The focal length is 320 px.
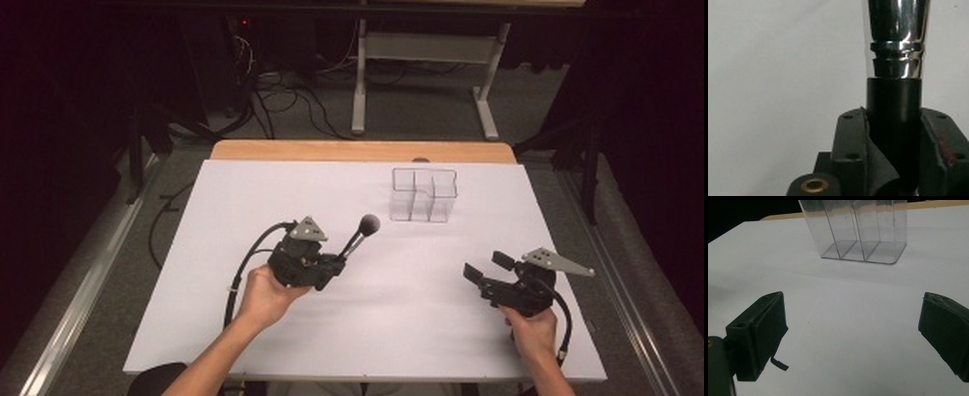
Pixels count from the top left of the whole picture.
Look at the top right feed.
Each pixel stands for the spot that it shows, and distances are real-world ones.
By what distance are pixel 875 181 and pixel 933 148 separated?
0.65 inches

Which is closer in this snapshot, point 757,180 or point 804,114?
point 757,180

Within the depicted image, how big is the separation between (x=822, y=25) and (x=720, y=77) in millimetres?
79

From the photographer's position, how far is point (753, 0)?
245 millimetres

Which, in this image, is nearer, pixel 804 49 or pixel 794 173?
pixel 794 173

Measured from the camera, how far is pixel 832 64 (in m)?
0.22

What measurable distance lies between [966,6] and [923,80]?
0.09 m

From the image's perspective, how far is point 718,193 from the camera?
6.81 inches

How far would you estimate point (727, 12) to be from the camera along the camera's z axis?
23.8 centimetres

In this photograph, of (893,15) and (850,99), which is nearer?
(893,15)

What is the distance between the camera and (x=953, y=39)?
0.24 metres

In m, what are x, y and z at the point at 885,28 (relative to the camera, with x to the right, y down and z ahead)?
(0.012, -0.017, 0.080)

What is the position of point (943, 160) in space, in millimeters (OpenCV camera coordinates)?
(24, 14, 70)

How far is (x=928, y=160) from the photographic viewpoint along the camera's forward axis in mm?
78

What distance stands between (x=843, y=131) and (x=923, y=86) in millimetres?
147

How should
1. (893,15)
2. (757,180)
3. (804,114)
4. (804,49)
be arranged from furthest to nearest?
(804,49)
(804,114)
(757,180)
(893,15)

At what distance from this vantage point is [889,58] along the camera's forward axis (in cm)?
8.1

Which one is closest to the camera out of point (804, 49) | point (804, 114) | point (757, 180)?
point (757, 180)

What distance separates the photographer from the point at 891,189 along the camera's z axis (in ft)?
0.27

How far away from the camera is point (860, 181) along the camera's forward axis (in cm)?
7.0

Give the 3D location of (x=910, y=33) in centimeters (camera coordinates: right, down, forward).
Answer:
(1.8, -1.6, 8.0)

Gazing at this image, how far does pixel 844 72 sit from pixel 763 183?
0.09 m
